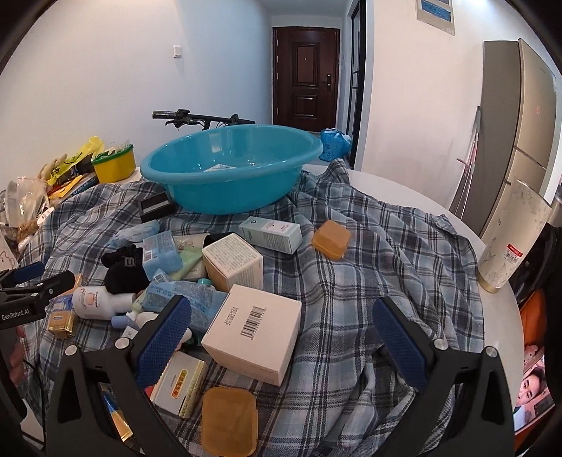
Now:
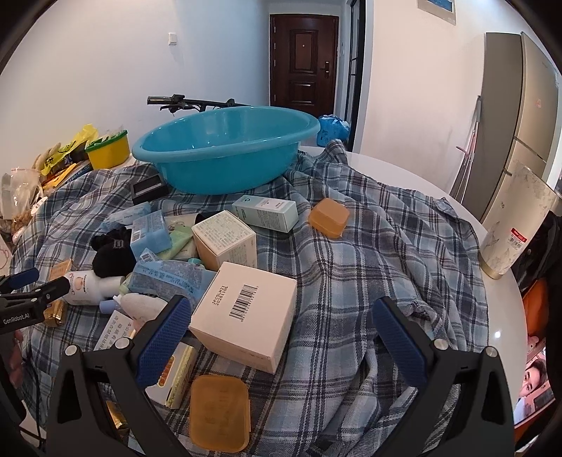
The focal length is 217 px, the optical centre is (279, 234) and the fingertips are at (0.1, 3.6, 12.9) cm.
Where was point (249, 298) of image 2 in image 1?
[258, 319]
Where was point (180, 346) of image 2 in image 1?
[192, 361]
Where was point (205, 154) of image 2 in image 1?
[213, 178]
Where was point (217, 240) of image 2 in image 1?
[227, 263]
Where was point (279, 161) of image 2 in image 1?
[283, 183]
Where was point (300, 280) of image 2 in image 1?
[304, 300]
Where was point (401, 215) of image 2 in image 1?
[400, 234]
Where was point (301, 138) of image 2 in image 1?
[305, 161]
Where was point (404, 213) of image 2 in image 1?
[403, 232]
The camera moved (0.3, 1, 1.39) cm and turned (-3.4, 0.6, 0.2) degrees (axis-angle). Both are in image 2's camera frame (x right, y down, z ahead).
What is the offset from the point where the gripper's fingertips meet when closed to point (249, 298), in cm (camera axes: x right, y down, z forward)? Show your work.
In image 1: (258, 319)
Lens distortion: small
Without the rotation = (258, 319) rotated by (3.4, -0.6, -0.2) degrees = (256, 305)
Parallax in x = 256 − 249 = 7 px, too small to triangulate
Depth ≈ 13.4 cm
Right of the camera ≈ -1.9 cm
Down from the camera ≈ 4.1 cm
From the fingertips = (right, down, depth) − fingertips = (-1.9, 4.1, 13.4) − (0.1, 3.6, 12.9) = (-2.0, 0.5, 0.5) cm
Would closing now pinch that exact spot? maybe
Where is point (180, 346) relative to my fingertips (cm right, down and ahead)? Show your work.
In image 1: (192, 361)
Lens distortion: large, but it has little effect on this depth
Without the rotation = (192, 361) rotated by (3.4, -0.6, -0.2) degrees = (193, 345)
Parallax in x = 193 − 180 = 13 px
Pixels from centre = 193 − 279 = -86 px
Depth = (focal length × move right − pixels from centre × move ahead) ÷ parallax = (217 × 0.3 − (-86) × 1.39) ÷ 13 = (65.1 − (-119.54)) ÷ 13 = 184.64 ÷ 13 = 14.2 cm
Right of the camera ≈ -7.9 cm
Down from the camera ≈ 8.9 cm
From the fingertips = (right, down, depth) − fingertips = (-7.9, 8.9, 14.2) − (0.1, 3.6, 12.9) = (-8.0, 5.3, 1.3) cm
Would closing now pinch that exact spot? no
